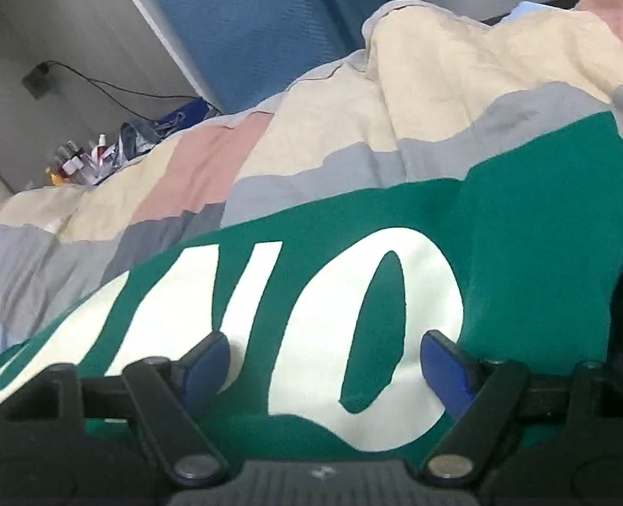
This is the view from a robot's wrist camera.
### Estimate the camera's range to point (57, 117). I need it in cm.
120.5cm.

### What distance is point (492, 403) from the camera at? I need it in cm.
7.4cm.

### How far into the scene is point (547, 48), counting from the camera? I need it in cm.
29.1cm.

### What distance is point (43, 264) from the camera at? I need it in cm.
55.7cm.

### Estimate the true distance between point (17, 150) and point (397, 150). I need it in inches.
46.9in.

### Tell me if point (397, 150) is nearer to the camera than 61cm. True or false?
True.

